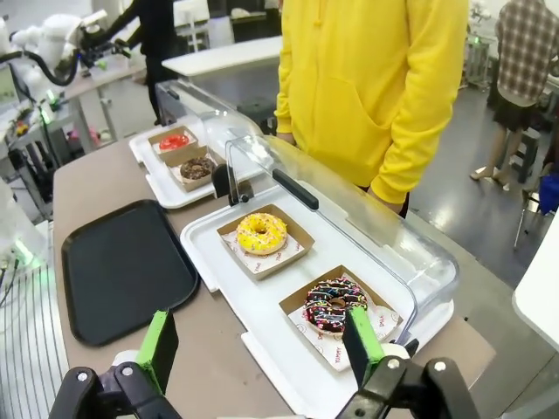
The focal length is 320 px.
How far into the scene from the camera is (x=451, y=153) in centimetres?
245.4

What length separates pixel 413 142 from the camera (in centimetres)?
53.2

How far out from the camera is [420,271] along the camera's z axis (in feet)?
1.11

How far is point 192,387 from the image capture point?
15.79 inches

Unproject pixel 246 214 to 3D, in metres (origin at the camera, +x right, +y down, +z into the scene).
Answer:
(-0.071, -0.003, 0.672)

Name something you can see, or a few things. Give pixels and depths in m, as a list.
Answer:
- sprinkled donut [334,305]: 0.445 m

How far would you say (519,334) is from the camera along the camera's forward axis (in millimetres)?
1130

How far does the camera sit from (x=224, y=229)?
613mm

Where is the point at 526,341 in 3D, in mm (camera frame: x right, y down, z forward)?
(1172, 600, 1091)

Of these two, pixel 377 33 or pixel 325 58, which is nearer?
pixel 377 33

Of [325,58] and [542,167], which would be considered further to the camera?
[542,167]

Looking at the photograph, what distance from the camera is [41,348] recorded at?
56.6 centimetres

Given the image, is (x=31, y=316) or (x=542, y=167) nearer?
(x=31, y=316)

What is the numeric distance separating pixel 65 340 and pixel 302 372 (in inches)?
16.70

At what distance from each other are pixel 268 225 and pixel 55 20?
0.93 m

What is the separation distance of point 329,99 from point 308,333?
17.39 inches

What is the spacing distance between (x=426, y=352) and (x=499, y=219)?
1.86m

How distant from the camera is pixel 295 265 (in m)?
0.56
